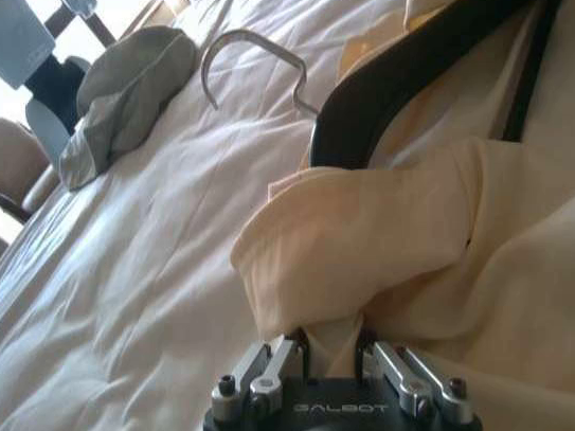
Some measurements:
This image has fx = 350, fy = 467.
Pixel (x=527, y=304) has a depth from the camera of 0.157 m.
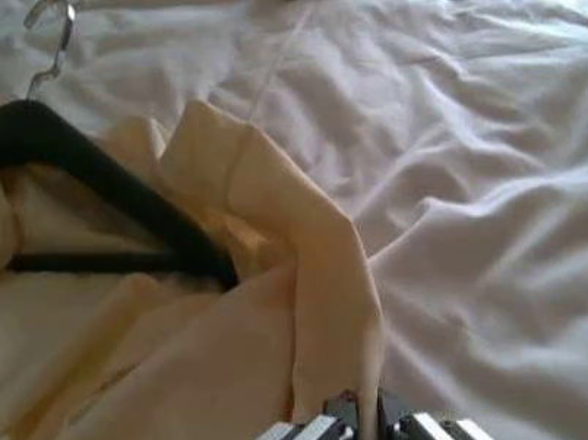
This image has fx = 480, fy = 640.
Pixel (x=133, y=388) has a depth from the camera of 0.232 m.
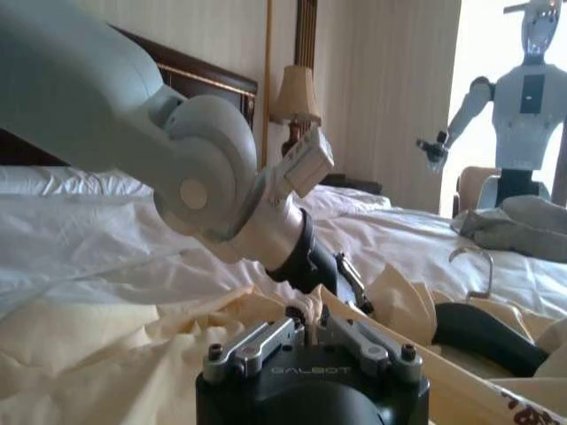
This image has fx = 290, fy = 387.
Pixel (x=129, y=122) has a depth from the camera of 0.234 m.
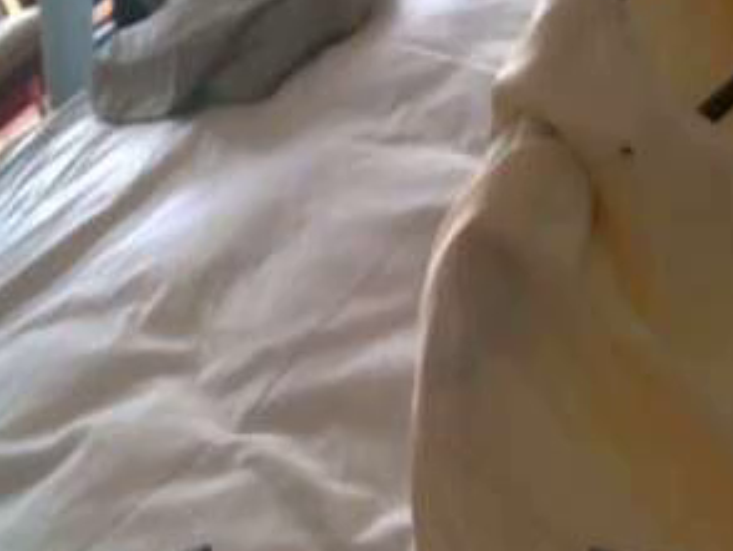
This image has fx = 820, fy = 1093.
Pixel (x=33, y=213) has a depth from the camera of 1.114 m.
